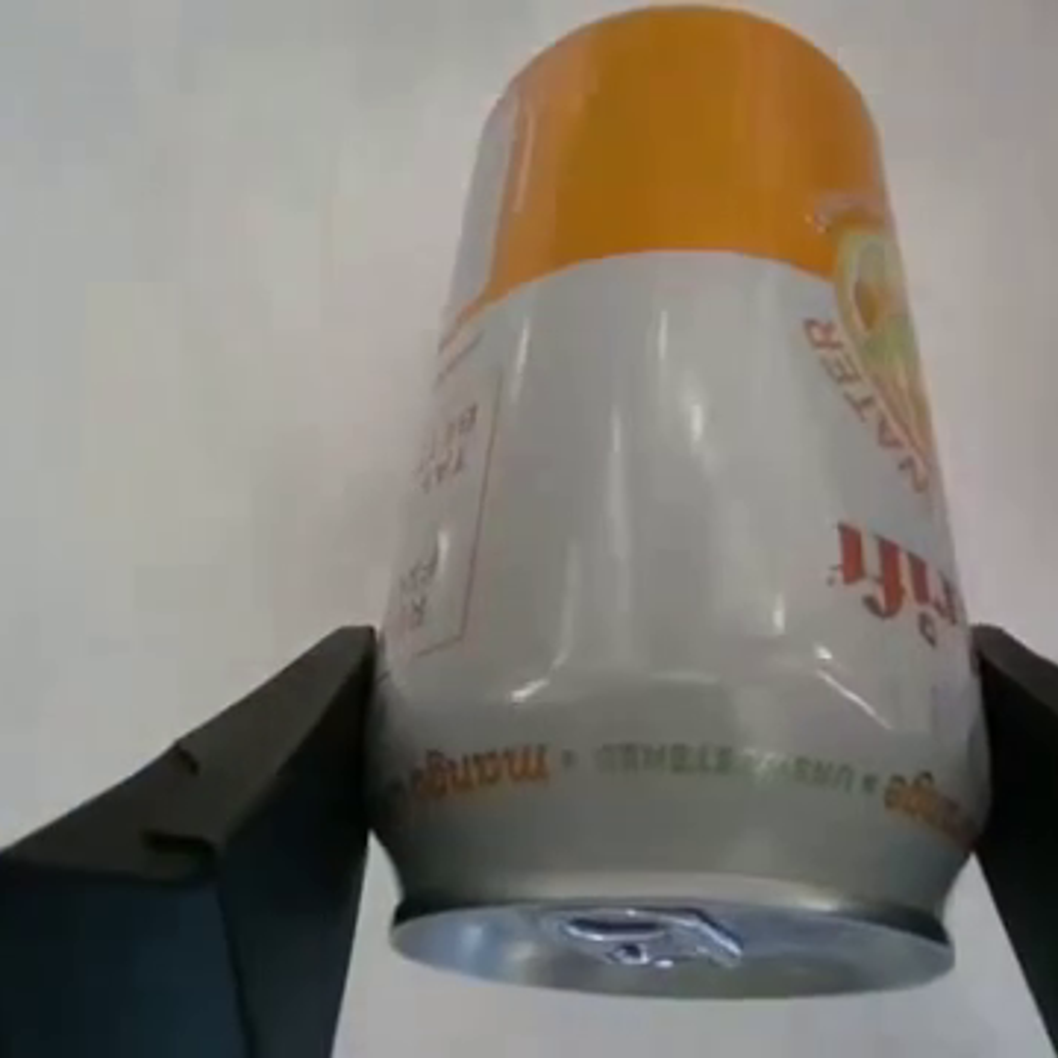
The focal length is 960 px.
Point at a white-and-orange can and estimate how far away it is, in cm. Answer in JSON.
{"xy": [674, 504], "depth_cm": 9.0}
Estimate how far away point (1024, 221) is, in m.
0.270
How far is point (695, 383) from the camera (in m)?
0.096
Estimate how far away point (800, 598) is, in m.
0.088
